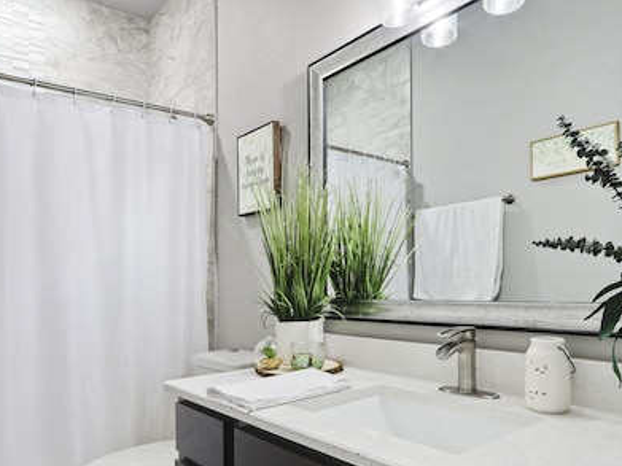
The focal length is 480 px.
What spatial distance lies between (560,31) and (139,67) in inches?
107

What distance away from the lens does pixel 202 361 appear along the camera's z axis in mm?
1966

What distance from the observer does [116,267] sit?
205 centimetres

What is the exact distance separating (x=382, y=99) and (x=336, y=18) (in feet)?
1.36

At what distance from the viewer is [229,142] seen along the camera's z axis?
2.36m

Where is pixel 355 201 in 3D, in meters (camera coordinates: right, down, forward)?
(0.15, -0.10, 1.63)

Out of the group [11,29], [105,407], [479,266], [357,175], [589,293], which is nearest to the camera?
[589,293]

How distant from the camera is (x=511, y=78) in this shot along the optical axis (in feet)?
4.12

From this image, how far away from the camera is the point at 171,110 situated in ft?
7.57

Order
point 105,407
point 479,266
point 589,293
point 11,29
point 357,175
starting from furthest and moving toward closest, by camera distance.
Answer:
point 11,29, point 105,407, point 357,175, point 479,266, point 589,293

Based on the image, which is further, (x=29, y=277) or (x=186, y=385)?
(x=29, y=277)

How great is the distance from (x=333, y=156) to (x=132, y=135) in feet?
3.18

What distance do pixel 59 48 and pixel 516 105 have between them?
2.69 metres

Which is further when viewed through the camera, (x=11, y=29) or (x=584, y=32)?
(x=11, y=29)

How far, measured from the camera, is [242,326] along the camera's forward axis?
2194mm

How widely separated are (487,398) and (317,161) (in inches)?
39.7

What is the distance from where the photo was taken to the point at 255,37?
2205 millimetres

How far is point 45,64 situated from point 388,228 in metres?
2.41

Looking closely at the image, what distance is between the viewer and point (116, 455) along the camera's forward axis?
1749mm

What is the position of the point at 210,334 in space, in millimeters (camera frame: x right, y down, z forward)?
(-506, 517, 2392)

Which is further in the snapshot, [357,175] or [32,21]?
[32,21]

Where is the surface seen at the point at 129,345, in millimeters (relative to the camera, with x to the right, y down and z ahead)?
(-783, 490, 2033)

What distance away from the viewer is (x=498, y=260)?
4.05ft
